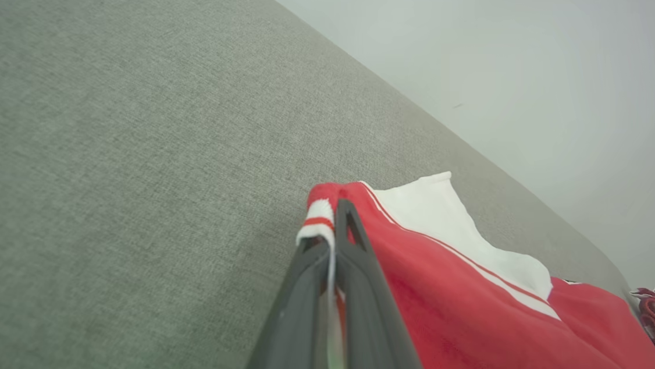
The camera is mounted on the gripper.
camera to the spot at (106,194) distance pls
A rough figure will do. roughly 12 centimetres
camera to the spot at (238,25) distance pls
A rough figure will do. roughly 25 centimetres
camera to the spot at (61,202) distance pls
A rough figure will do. roughly 11 centimetres
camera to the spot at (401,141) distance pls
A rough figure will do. roughly 27 centimetres
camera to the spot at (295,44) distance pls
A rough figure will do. roughly 28 centimetres
